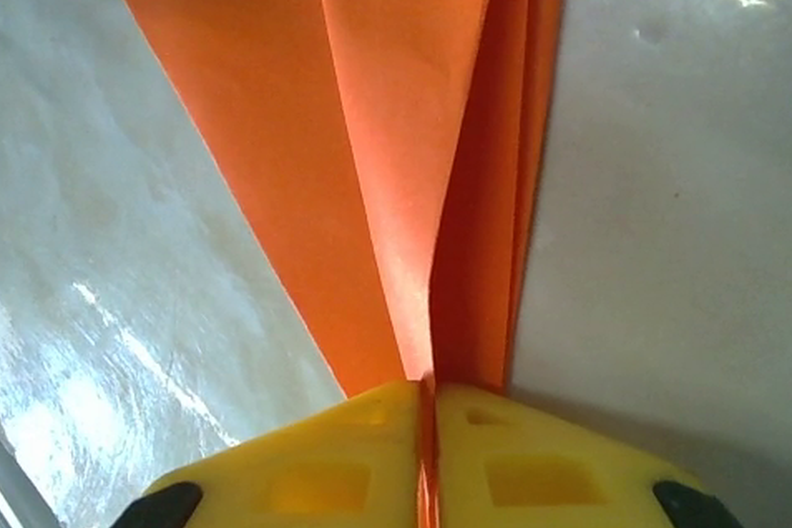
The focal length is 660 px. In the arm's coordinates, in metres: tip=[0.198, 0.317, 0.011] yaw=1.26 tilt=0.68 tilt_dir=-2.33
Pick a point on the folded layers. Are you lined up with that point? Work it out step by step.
Folded layers: at (394, 12)
Going straight down, the gripper lands at: (440, 408)
Gap right in the image: about -0.004 m
Gap up in the image: about 0.056 m
Image right, in the arm's axes = (cos(yaw), sin(yaw)) = (cos(1.26), sin(1.26)) = (0.306, 0.952)
Image up, in the arm's axes = (-sin(yaw), cos(yaw)) = (-0.952, 0.306)
Move = gap right * image right + gap up * image up = -0.004 * (0.306, 0.952) + 0.056 * (-0.952, 0.306) = (-0.055, 0.013) m
Target = tip + move = (0.198, 0.317) + (-0.055, 0.013) = (0.143, 0.330) m
Distance to move = sqrt((-0.055)^2 + 0.013^2) = 0.057 m
Lined up (within 0.02 m)? 0.057 >= 0.02, so no
